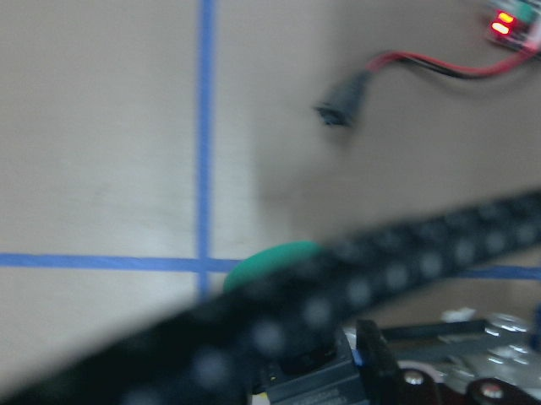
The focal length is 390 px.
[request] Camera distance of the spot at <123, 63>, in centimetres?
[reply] 25.0
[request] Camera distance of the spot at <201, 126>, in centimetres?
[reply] 25.5
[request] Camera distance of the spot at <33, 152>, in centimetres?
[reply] 26.1
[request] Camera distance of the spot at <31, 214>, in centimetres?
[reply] 26.8
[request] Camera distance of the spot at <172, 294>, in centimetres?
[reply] 27.5
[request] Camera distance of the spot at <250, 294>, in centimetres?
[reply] 10.4
